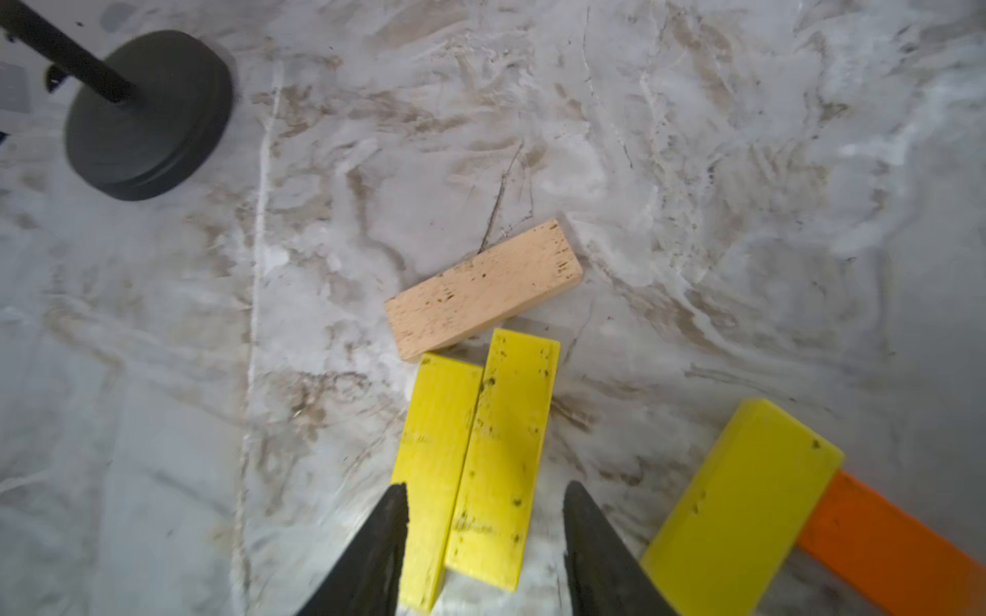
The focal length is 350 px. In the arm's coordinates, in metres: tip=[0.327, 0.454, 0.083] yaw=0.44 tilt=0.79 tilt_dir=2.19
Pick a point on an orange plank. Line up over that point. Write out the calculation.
Orange plank: at (879, 549)
Going straight down, the gripper lands at: (508, 477)
Error right in the image ~ 0.124 m
Error up in the image ~ -0.016 m
Image right, in the arm's axes = (cos(yaw), sin(yaw)) = (cos(0.44), sin(0.44)) = (0.905, 0.426)
Image up, in the arm's axes = (-sin(yaw), cos(yaw)) = (-0.426, 0.905)
Move = error right * image right + error up * image up = 0.124 * (0.905, 0.426) + (-0.016) * (-0.426, 0.905) = (0.119, 0.038) m
Target = tip + move = (0.327, 0.454) + (0.119, 0.038) = (0.446, 0.492) m
Length of the move = sqrt(0.119**2 + 0.038**2) = 0.125 m
Lined up to begin with (within 0.02 m)? 0.125 >= 0.02, so no
